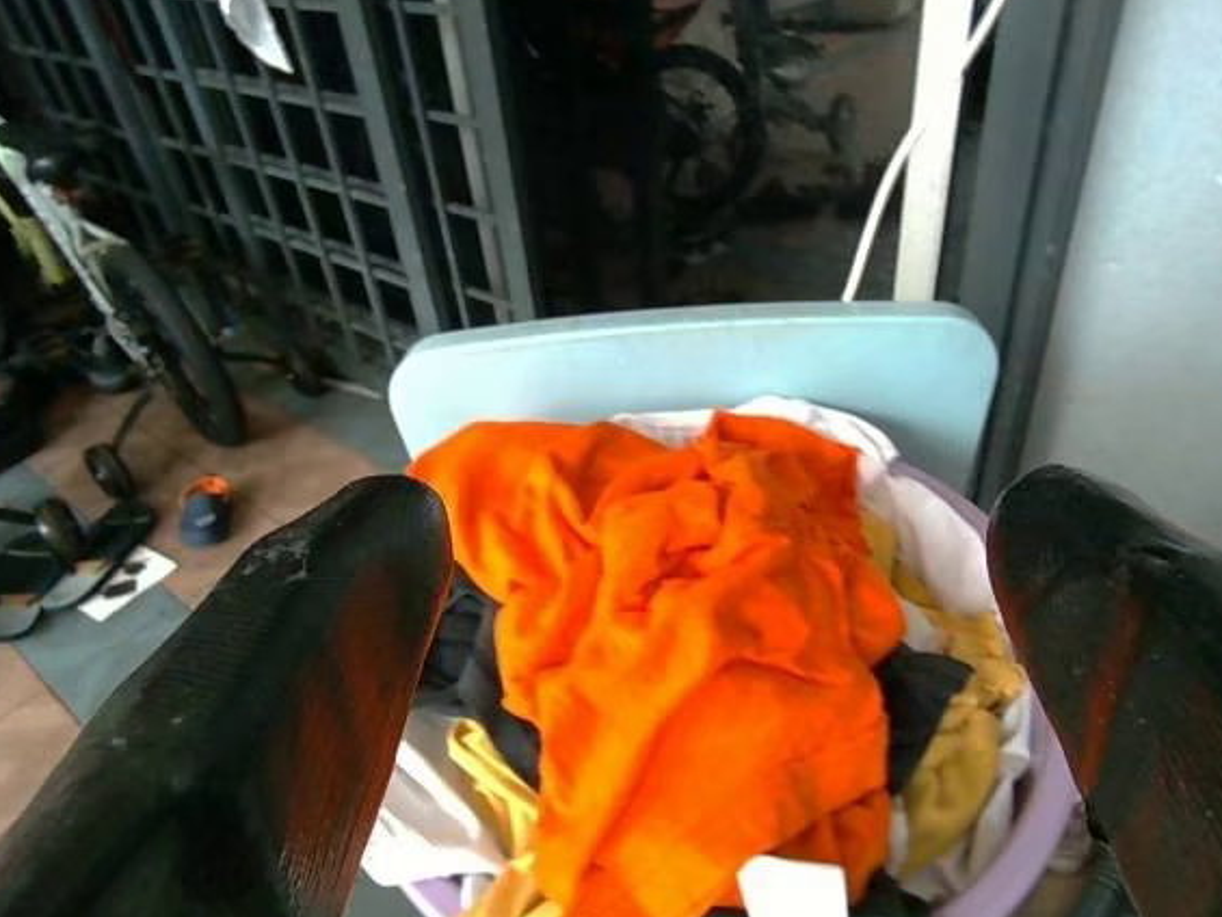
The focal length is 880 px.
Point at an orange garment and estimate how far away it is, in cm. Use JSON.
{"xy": [697, 619], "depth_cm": 31.0}
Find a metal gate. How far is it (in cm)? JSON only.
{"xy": [351, 180], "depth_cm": 142.0}
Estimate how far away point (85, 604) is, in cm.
133.0
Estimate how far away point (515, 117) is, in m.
1.16
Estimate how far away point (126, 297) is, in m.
1.50
